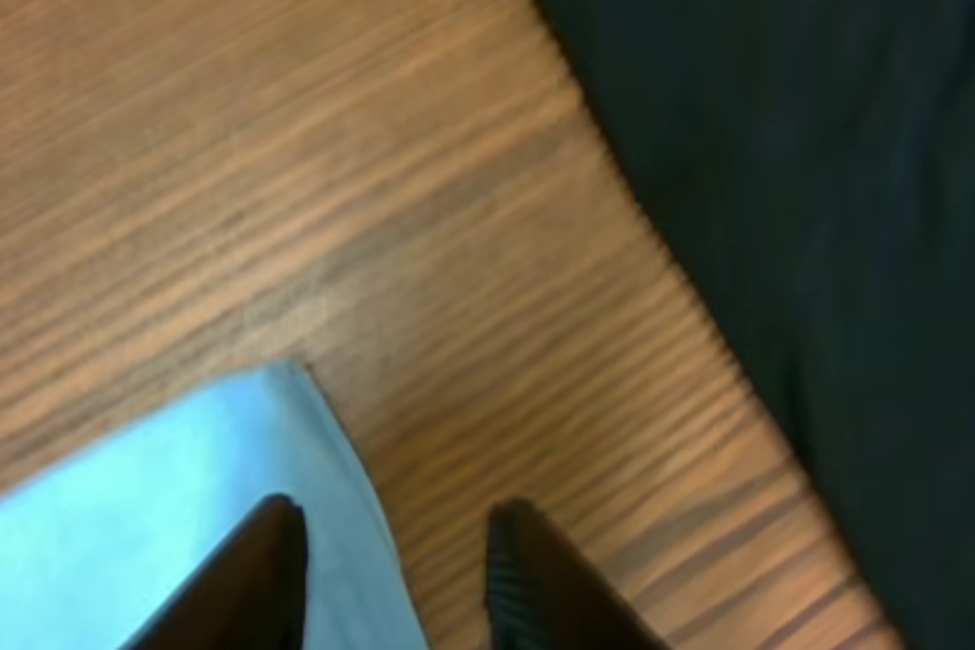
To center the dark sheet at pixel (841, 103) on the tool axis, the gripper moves one hundred one millimetres right and twenty-seven millimetres up.
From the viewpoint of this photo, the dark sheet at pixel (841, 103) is one hundred seventy-eight millimetres away.
